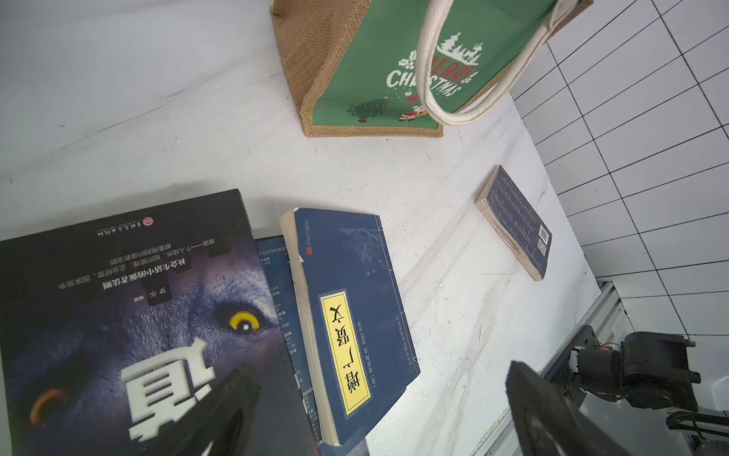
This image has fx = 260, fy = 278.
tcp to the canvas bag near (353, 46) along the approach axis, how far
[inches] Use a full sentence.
Along where the gripper points, the separation between its tips and the canvas bag near (353, 46) is 8.0in.
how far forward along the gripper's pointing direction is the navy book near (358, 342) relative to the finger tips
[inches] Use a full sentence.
The remaining forward travel before the fingers are even with the navy book near (358, 342) is 4.3in.
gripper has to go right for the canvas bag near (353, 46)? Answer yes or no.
No
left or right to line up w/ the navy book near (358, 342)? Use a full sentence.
For alignment with the navy book near (358, 342), the direction of travel is left.
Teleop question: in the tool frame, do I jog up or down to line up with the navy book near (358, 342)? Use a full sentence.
For pointing at the navy book near (358, 342), the required vertical shift in gripper coordinates is down.
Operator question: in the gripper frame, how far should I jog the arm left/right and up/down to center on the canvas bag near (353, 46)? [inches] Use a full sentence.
The sideways and vertical offset from the gripper's axis to the canvas bag near (353, 46) is 0.8in to the left and 4.7in up.
